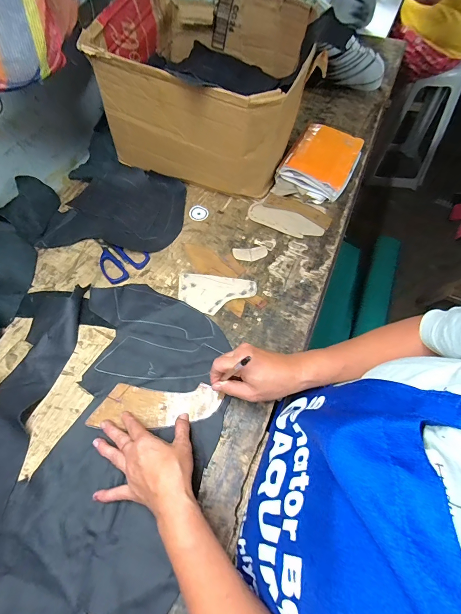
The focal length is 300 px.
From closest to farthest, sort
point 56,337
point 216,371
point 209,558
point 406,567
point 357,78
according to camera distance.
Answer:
point 406,567
point 209,558
point 216,371
point 56,337
point 357,78

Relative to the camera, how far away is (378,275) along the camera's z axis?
1.467 metres

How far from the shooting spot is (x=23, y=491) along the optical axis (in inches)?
14.68

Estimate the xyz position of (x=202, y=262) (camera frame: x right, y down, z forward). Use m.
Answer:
(-0.053, -0.086, 0.552)

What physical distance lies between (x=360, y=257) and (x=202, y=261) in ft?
3.797

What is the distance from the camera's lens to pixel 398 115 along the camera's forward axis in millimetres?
1455

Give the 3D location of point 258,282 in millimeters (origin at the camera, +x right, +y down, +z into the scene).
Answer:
(49, -46, 534)

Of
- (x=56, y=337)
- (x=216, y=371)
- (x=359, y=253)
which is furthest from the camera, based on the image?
(x=359, y=253)

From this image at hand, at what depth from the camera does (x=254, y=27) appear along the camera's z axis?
658mm

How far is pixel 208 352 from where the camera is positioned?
1.529 ft

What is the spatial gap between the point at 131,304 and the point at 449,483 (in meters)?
0.451

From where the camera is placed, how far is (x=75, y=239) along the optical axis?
0.571 m

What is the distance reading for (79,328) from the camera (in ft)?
1.586

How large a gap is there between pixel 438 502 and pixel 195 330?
35.5 centimetres

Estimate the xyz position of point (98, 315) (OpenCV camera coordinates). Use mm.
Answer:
(-225, 13, 494)

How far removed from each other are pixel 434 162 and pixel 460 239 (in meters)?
0.423

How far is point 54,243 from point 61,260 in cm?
4.9

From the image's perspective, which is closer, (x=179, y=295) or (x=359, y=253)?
(x=179, y=295)

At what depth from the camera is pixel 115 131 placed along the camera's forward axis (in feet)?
1.867

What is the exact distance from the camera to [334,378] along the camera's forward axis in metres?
0.376

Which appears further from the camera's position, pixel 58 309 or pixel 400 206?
pixel 400 206

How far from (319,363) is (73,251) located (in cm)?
49.2
